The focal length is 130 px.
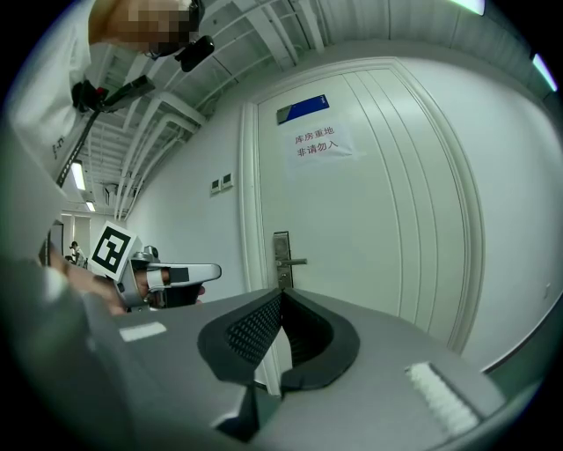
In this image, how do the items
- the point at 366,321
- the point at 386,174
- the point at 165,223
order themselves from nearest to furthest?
the point at 366,321 → the point at 386,174 → the point at 165,223

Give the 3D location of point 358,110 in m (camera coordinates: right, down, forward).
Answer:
(0.354, -0.518, 0.452)

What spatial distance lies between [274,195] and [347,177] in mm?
322

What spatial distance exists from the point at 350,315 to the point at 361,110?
0.761 metres

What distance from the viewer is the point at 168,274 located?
0.126 meters

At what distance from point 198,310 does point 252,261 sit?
57.9cm

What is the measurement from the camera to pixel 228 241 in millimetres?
712

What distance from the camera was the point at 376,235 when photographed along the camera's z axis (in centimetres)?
42.3

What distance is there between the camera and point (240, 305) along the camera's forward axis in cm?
7.4

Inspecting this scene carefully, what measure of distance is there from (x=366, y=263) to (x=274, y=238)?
15.49 inches

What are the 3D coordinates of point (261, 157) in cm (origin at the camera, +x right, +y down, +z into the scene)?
(-10.8, -34.6, 65.5)

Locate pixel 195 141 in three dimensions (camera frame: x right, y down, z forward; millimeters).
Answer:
(-811, -762, 999)

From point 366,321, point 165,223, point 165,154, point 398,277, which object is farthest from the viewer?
point 165,154

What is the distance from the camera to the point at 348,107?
470 millimetres

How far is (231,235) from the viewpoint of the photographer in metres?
0.702

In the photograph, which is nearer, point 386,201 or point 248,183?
point 386,201

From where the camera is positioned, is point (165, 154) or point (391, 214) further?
point (165, 154)

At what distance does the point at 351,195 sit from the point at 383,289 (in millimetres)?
380

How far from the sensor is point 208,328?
0.048 meters

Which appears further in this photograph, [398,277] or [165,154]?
[165,154]

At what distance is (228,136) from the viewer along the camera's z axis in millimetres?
789

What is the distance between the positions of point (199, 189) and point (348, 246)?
3.333 feet

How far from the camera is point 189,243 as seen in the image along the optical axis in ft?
2.925
